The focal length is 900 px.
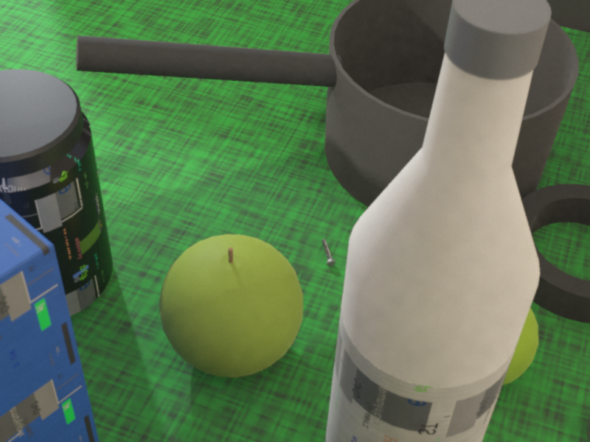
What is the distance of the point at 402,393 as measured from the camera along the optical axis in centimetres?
36.5

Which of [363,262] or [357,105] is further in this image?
[357,105]

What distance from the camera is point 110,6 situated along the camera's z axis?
0.805 m

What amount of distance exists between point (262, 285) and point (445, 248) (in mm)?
188

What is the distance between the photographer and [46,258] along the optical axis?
338 mm

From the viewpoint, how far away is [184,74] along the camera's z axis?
0.577 metres

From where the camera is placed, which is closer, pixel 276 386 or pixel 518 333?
pixel 518 333

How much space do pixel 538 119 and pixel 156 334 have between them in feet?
0.905

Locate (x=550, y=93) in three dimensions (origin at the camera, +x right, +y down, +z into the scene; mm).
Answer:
(187, -93, 657)

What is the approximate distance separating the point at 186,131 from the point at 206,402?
0.243 metres

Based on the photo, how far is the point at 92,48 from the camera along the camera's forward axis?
1.817 ft

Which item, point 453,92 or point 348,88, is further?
point 348,88

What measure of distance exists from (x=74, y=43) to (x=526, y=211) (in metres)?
0.404

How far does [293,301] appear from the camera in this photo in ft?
1.656

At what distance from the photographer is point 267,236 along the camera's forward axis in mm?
616

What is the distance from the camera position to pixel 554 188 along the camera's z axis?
2.050 ft

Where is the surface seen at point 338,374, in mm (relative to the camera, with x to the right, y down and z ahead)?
(20, 69, 402)
